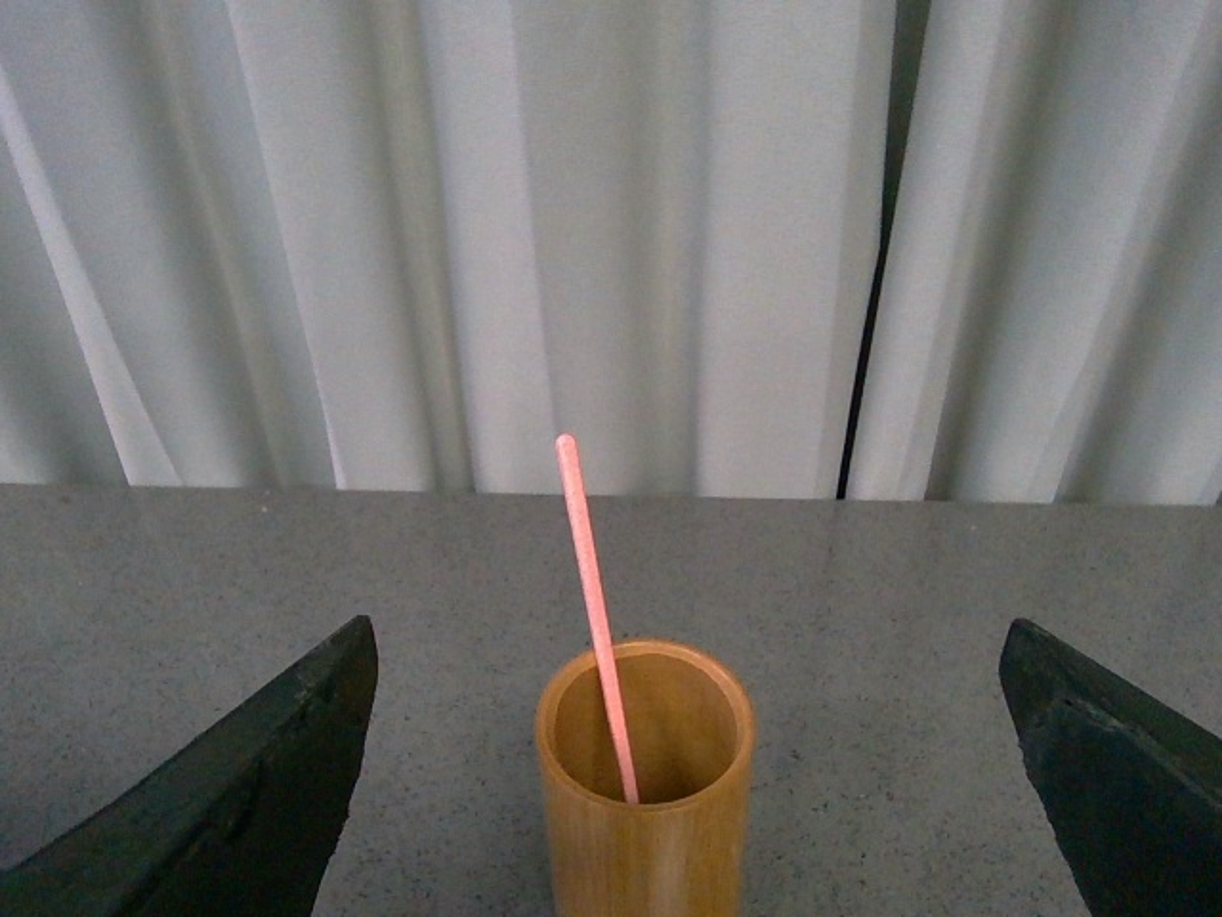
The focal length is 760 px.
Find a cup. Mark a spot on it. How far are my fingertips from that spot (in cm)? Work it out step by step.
Where the fingertips would meet: pixel (671, 639), depth ≈ 10.0 cm
Cup: pixel (663, 854), depth ≈ 26.0 cm
Forward = object depth − fingertip depth = 26.0 − 10.0 = 16.0 cm
Right of the fingertips ≈ 1.0 cm
Down from the fingertips ≈ 11.1 cm
Total distance = √(forward² + right² + down²) = √(16.0² + 1.0² + 11.1²) = 19.5 cm
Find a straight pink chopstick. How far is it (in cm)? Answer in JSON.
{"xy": [566, 447], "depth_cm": 30.1}
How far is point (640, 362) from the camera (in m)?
0.620
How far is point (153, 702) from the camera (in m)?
0.466
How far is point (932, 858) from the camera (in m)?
0.370
